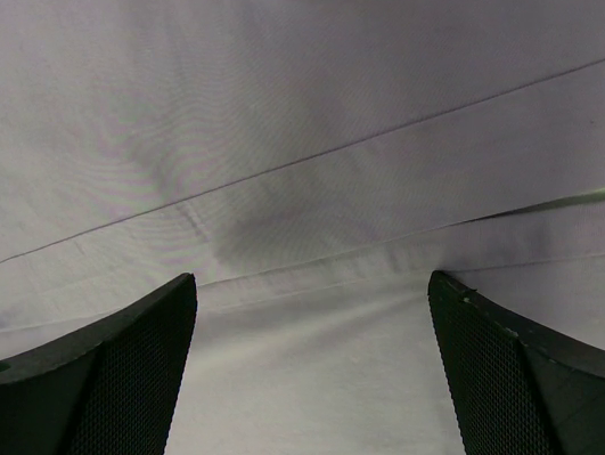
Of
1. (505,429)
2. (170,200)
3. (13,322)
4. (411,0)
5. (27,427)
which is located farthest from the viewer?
(13,322)

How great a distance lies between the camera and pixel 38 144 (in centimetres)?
16.9

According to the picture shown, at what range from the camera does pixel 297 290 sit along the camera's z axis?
163mm

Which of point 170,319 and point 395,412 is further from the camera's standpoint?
point 395,412

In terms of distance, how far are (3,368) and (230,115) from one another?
92 millimetres

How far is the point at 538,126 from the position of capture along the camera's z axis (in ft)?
0.383

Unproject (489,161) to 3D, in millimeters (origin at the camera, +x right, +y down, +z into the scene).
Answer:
(53, -19, 124)

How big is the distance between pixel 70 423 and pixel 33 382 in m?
0.013

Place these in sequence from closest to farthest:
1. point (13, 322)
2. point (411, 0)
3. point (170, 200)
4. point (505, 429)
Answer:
1. point (505, 429)
2. point (411, 0)
3. point (170, 200)
4. point (13, 322)

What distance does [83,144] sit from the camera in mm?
163

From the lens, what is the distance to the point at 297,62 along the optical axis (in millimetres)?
128

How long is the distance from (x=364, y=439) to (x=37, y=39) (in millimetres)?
196

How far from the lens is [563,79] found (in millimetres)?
110

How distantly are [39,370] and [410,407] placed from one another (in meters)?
0.139

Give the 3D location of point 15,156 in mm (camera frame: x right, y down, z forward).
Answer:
(-112, -28, 175)

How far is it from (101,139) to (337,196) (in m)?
0.087

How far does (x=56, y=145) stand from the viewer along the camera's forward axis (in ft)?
0.548

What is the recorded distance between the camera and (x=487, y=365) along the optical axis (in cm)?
10.0

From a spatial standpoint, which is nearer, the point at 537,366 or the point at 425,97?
the point at 537,366

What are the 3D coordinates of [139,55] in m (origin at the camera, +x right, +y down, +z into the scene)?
(-0.052, -0.055, 0.142)

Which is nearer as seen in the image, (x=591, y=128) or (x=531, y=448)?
(x=531, y=448)

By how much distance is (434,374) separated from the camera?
0.534 ft

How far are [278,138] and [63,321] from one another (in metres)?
0.144
